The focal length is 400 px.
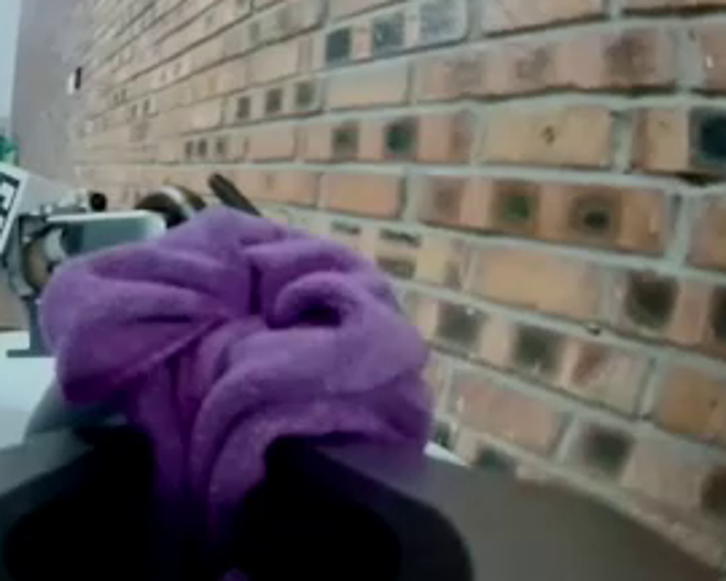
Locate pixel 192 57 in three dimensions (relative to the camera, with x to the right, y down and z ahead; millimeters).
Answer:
(-308, -458, 663)

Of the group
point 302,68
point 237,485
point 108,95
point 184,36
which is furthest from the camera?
point 108,95

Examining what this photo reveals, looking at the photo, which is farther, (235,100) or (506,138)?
(235,100)

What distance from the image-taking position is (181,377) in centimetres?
8.9

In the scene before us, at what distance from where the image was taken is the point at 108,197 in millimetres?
1060

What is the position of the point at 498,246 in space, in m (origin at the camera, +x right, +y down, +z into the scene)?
(0.121, -0.037, 0.379)

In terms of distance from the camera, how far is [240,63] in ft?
1.878

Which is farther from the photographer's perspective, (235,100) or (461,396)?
(235,100)

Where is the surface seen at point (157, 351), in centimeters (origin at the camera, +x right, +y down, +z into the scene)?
(-4.6, 1.5, 8.5)

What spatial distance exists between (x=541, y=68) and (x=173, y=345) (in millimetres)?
370

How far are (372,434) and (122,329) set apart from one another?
6.2 cm

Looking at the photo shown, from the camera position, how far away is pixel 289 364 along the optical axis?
0.089 m

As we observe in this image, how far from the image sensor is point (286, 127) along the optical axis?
0.527m

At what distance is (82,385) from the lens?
0.076 m

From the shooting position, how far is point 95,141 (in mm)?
1136

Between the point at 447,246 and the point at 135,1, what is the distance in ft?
3.582

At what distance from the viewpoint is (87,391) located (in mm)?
77

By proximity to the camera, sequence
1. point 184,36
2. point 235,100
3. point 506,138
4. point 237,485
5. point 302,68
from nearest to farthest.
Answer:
point 237,485 < point 506,138 < point 302,68 < point 235,100 < point 184,36

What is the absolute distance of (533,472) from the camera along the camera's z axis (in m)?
0.375

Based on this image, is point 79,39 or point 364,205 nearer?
point 364,205

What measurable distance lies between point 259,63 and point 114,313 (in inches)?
23.22

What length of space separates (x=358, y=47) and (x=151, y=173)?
2.081ft

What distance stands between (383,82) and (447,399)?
0.336 meters
